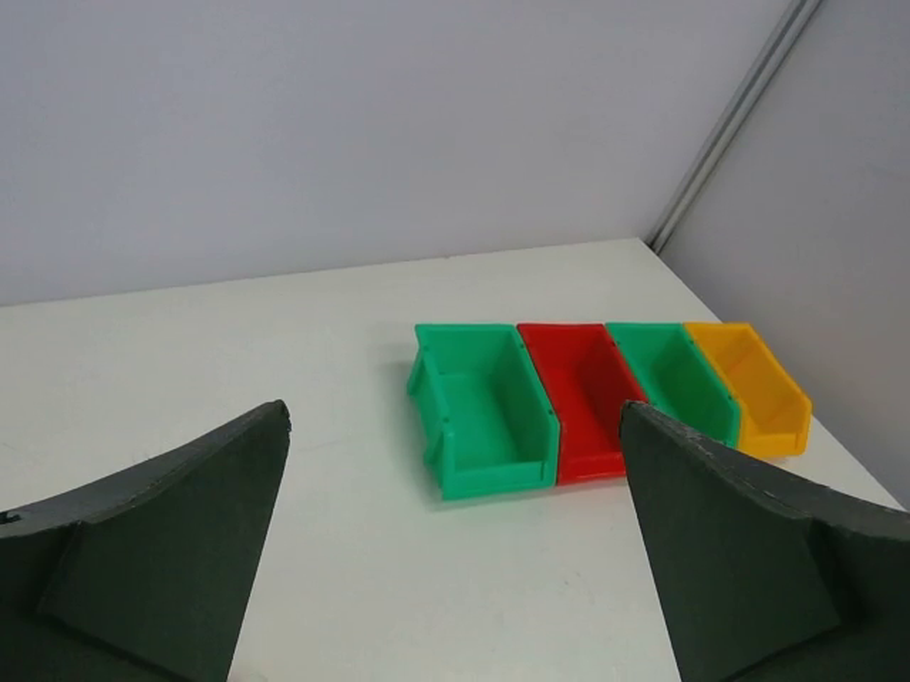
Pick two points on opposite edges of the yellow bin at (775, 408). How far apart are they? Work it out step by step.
True size ≈ 18.3 cm
Opposite edges: (730, 323), (787, 455)
Apparent size = √((787 − 730)² + (455 − 323)²) = 144 px
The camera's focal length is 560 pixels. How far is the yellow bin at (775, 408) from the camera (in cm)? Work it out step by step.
Depth = focal length × true size / apparent size = 560 × 18.3 / 144 = 71.2 cm
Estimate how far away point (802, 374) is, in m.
0.851
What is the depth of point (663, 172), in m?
0.907
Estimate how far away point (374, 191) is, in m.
0.679
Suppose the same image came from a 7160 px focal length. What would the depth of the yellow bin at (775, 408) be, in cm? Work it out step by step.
Depth = focal length × true size / apparent size = 7160 × 18.3 / 144 = 909.9 cm
